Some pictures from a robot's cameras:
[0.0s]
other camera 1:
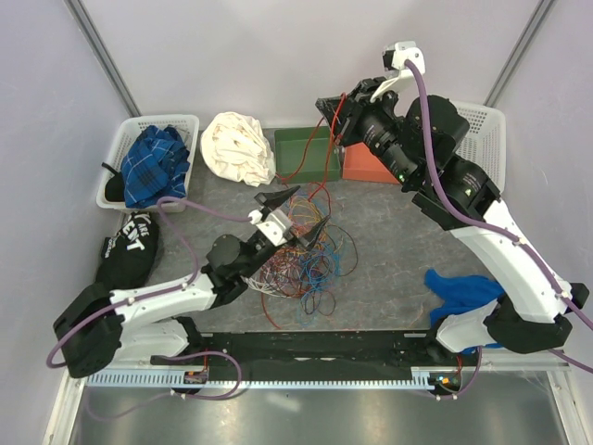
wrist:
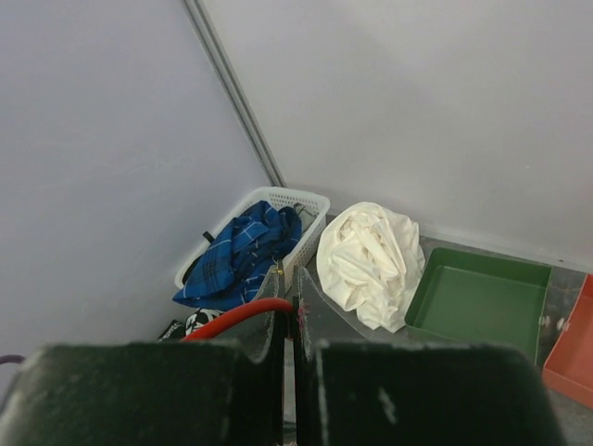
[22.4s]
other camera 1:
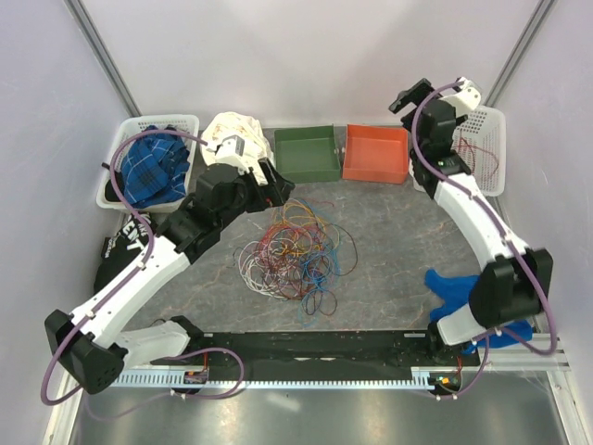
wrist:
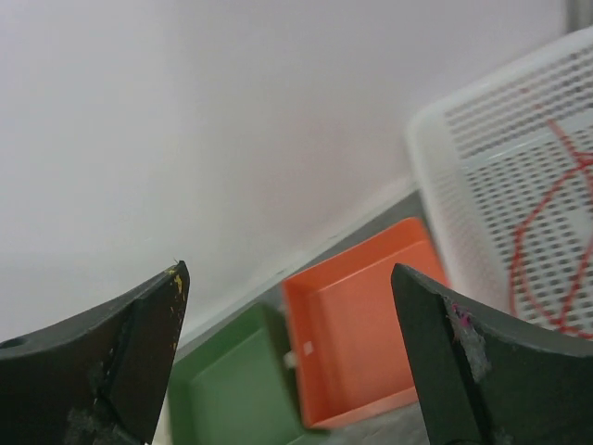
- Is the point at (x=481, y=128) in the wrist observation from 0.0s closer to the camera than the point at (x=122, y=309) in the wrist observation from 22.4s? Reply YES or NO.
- NO
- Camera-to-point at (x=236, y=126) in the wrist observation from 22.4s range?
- 41 centimetres
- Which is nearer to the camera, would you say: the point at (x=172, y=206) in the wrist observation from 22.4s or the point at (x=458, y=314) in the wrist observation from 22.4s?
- the point at (x=458, y=314) in the wrist observation from 22.4s
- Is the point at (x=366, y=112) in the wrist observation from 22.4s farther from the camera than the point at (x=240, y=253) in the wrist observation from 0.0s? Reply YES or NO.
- NO
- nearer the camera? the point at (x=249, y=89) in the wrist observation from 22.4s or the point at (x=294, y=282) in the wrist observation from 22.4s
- the point at (x=249, y=89) in the wrist observation from 22.4s
